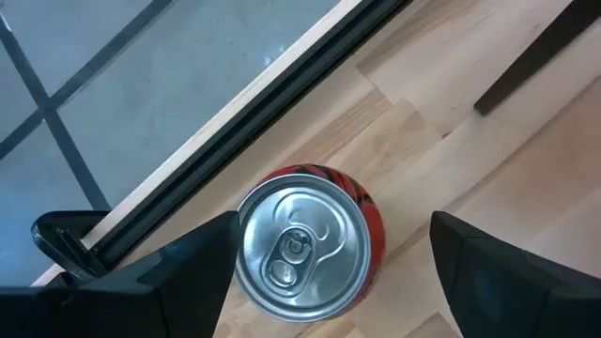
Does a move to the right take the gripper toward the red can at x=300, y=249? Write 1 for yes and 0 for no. 0
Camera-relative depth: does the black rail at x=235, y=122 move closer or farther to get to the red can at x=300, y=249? closer
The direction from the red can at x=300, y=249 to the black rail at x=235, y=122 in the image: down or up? up
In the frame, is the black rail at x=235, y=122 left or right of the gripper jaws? left
